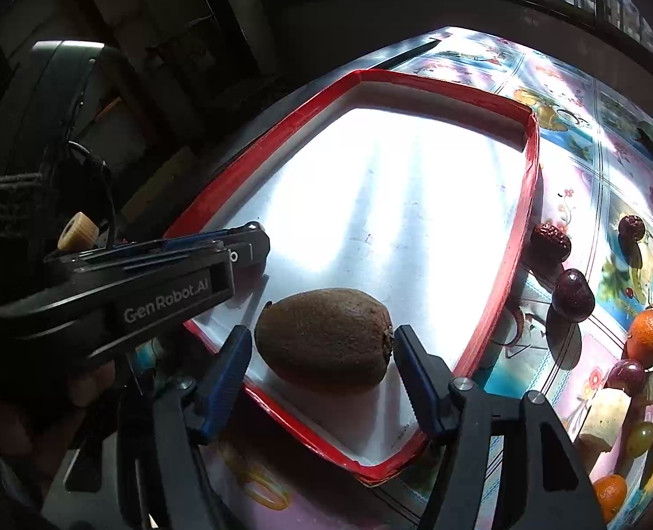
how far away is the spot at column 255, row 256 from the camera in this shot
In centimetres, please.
Looks like 15.7 cm.
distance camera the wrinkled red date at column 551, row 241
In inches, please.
4.6 in or so.
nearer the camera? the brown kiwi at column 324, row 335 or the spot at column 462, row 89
The brown kiwi at column 324, row 335 is in front.
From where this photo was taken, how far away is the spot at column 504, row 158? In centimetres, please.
Looks like 17.2 cm.
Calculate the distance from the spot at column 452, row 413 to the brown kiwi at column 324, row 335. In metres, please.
Straight line: 0.054 m.
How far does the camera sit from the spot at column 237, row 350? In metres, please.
I'd say 0.094 m.
